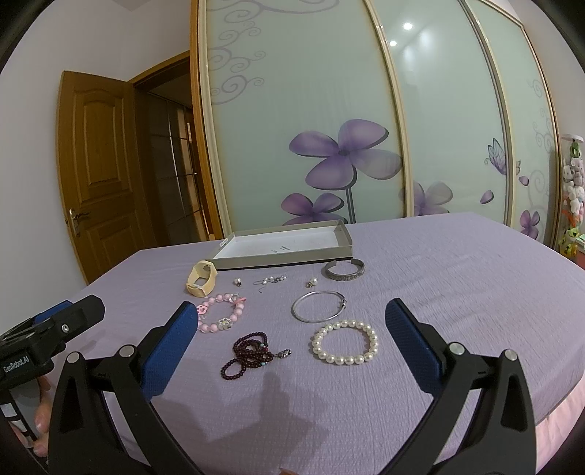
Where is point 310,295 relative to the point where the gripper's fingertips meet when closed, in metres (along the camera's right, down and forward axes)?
(0.026, 0.046, 0.190)

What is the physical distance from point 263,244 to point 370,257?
0.263m

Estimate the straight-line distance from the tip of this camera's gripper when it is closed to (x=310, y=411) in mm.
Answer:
110

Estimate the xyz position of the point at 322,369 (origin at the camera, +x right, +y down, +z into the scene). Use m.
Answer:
(0.029, 0.127, 0.190)

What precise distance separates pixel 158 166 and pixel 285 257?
2164 mm

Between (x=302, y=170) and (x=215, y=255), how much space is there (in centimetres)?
56.0

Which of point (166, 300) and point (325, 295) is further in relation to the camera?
point (166, 300)

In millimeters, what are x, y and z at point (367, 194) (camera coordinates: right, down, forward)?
(321, -183, 916)

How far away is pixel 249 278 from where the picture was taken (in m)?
0.395

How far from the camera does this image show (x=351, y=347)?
21.0 centimetres

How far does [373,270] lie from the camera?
35.8 centimetres

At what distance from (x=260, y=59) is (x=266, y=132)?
35.7 centimetres

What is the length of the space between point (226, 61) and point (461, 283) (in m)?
1.121

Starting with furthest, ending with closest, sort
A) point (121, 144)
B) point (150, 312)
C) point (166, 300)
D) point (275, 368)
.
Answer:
point (121, 144) → point (166, 300) → point (150, 312) → point (275, 368)

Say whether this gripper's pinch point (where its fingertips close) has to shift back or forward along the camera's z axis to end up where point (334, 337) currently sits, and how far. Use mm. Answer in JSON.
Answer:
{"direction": "forward", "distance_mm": 101}

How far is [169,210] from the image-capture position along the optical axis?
210.6 centimetres

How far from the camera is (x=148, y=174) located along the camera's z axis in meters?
1.712

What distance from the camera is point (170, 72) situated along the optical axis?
1.345m

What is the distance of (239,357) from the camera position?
0.697 ft

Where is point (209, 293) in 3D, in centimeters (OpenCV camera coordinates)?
(-14.1, 9.5, 36.0)

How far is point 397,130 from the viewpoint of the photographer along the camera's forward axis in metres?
0.813

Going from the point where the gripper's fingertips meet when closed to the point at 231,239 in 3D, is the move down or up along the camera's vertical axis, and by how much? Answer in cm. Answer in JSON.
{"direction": "up", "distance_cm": 3.3}

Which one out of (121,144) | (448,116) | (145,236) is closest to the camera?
(448,116)

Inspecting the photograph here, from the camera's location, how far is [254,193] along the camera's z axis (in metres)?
0.940

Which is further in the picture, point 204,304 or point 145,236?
point 145,236

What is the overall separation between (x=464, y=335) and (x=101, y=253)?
1.706 meters

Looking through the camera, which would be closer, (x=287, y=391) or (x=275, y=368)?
(x=287, y=391)
